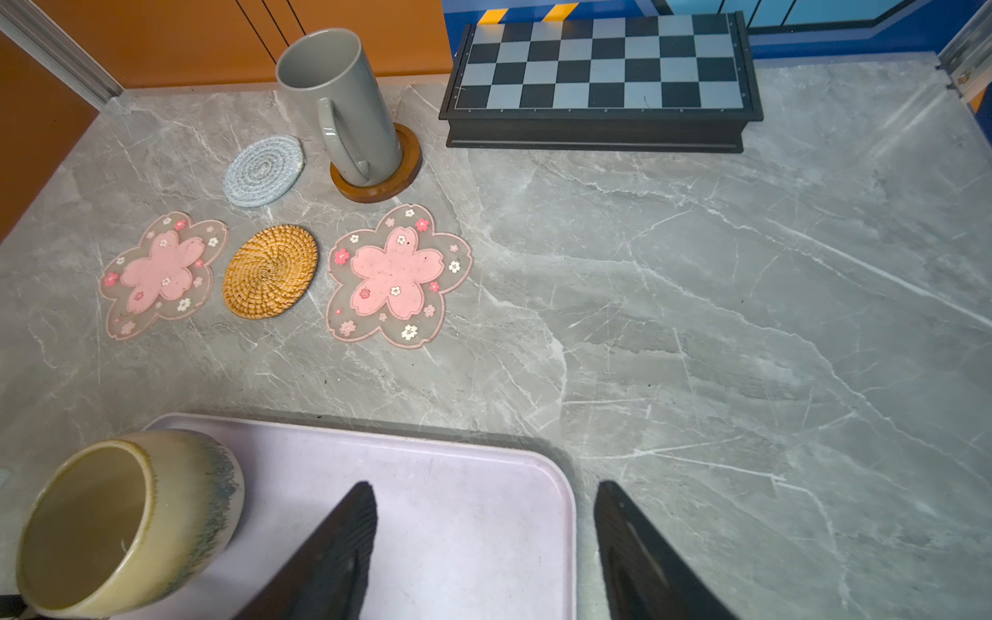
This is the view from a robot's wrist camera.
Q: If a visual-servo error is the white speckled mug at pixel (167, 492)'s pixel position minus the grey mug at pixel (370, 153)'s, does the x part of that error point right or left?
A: Left.
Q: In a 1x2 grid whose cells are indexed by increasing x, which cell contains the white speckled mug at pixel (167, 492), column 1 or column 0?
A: Column 0.
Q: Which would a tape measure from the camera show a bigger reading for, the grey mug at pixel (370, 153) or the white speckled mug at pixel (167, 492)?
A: The grey mug.
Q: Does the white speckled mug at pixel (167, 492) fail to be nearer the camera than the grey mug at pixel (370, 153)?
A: No.
